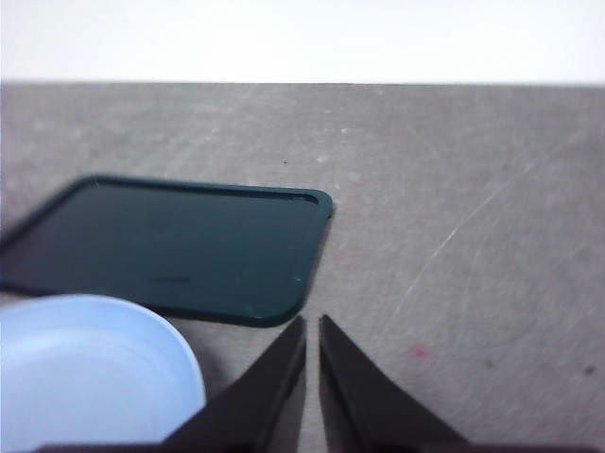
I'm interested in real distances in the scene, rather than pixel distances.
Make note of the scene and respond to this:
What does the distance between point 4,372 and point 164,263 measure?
0.379ft

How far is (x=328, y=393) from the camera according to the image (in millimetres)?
93

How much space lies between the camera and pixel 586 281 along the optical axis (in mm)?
295

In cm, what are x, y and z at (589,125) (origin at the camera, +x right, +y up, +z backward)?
(33.6, 12.1, -51.7)

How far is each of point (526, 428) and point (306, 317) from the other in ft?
0.44

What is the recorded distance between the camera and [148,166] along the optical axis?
0.47 m

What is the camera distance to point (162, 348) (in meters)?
0.25

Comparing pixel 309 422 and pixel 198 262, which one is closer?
pixel 309 422

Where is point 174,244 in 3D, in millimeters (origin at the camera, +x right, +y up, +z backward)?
(-108, -16, -340)

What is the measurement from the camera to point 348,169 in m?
0.45

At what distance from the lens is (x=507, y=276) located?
0.30 metres

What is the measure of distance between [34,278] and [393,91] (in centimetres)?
53.9

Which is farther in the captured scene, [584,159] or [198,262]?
[584,159]

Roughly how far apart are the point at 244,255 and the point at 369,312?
0.349 feet

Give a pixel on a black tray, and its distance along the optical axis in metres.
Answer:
[170, 245], 0.339 metres

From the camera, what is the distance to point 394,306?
28.3 cm

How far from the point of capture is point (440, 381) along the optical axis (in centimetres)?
23.4

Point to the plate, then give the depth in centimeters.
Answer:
(86, 368), 25.4 centimeters

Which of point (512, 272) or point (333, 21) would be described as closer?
point (512, 272)
